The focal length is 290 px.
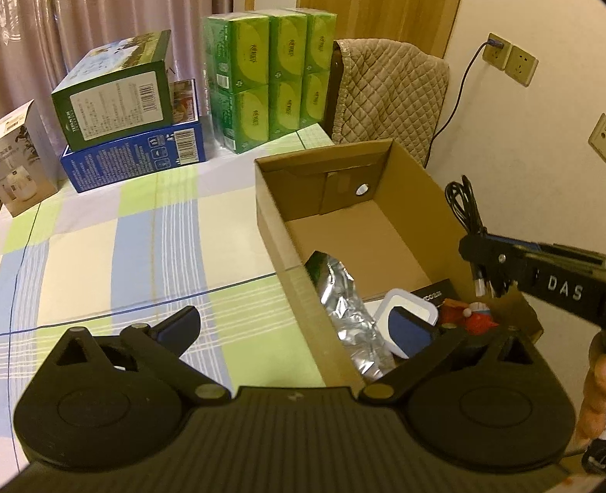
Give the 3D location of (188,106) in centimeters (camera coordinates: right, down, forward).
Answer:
(-21.6, -26.6, 47.3)

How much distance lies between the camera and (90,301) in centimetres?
32.5

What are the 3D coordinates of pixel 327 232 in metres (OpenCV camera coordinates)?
(0.038, -0.022, 0.442)

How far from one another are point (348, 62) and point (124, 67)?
0.478 meters

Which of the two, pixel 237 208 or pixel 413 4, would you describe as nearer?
pixel 237 208

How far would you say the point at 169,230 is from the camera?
41.4cm

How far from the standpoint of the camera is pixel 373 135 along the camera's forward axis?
769mm

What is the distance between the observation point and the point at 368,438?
47 mm

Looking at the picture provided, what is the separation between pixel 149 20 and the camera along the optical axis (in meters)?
0.870

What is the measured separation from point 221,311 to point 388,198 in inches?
12.12

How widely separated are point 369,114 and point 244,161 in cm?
38.7

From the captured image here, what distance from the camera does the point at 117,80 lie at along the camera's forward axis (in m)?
0.317

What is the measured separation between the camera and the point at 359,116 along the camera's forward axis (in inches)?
27.44

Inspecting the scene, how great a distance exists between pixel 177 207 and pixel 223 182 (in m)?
0.093

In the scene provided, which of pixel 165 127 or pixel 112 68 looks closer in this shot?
pixel 112 68

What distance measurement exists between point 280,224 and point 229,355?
0.169 meters

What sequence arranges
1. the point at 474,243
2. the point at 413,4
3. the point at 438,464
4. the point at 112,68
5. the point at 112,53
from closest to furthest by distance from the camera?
the point at 438,464, the point at 474,243, the point at 112,68, the point at 112,53, the point at 413,4

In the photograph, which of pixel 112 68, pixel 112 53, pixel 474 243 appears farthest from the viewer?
pixel 112 53

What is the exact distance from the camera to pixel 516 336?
0.076 metres

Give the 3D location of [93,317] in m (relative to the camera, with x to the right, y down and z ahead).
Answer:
(-0.288, 0.100, 0.313)

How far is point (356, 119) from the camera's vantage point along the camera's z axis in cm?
70.0

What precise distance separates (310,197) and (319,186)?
0.021 m

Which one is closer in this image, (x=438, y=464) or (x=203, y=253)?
(x=438, y=464)
